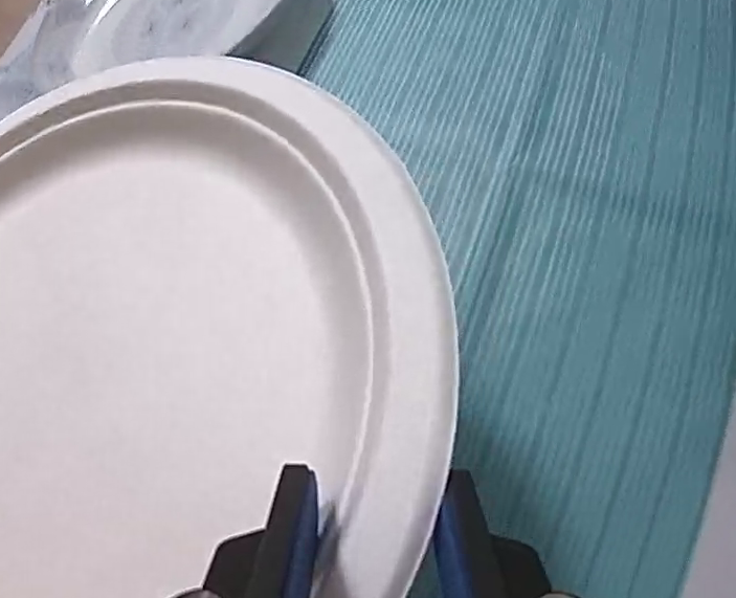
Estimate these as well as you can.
What is the distance between the point at (x=510, y=437) and the point at (x=217, y=484), measured point to point in centimetres? -> 12.2 cm
What's the range from the camera to the point at (x=265, y=216) in centimetres? -> 16.2 cm
Is the point at (x=217, y=484) nearer to the camera than the point at (x=696, y=369), or the other way round? -> The point at (x=217, y=484)
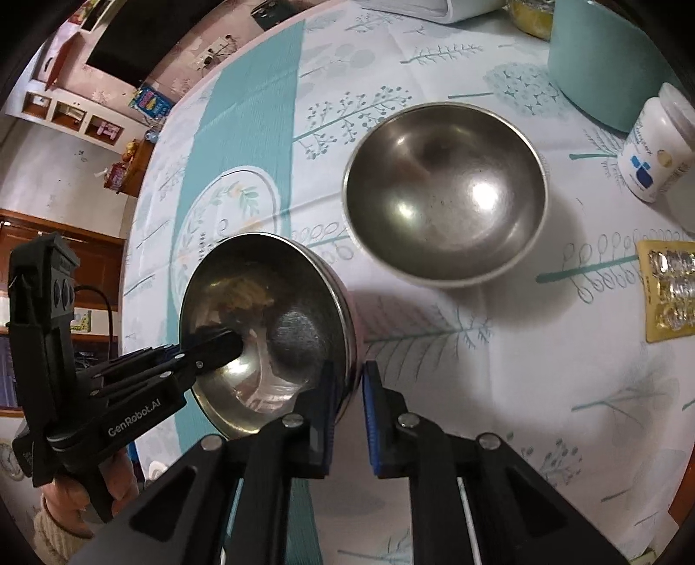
What is the distance between the point at (x=285, y=341) and the point at (x=365, y=287), measured point to point in centimetres? -> 6.9 cm
What's the range from the camera to the point at (x=365, y=287) in centimetres? -> 18.6 cm
Is the point at (x=438, y=437) nearer to the camera than the point at (x=243, y=151), or the other way round? -> The point at (x=438, y=437)
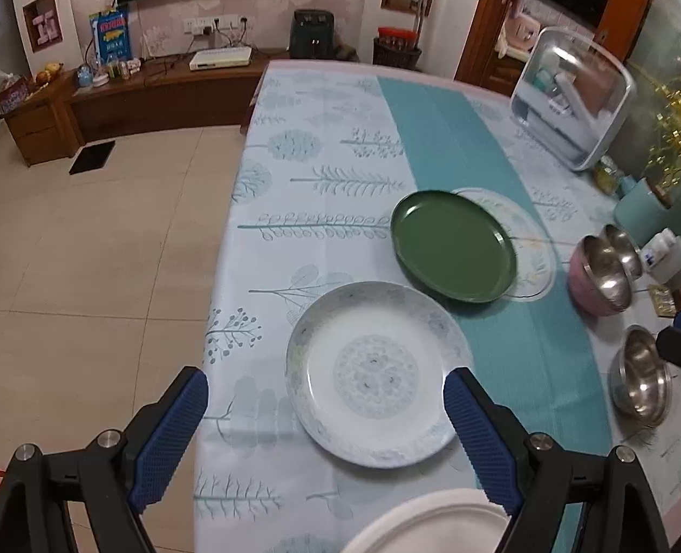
What is the distance between the point at (x=87, y=317) and the point at (x=237, y=318), measured point to point in centimetres? -> 108.4 cm
What's the range from the camera to the point at (x=161, y=430) in centimetres? -> 7.2 cm
Is the point at (x=150, y=158) nearer to the camera than the point at (x=306, y=450), or the other way round? -> The point at (x=306, y=450)
